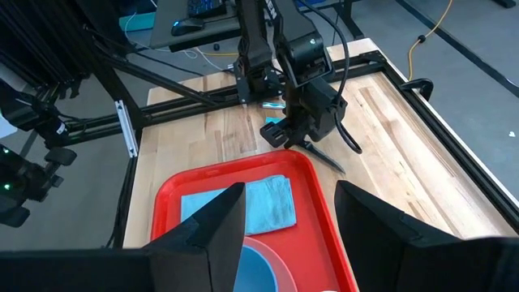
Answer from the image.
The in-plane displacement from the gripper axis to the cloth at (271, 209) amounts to 2mm right and 250mm down.
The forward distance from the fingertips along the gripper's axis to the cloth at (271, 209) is 353mm.
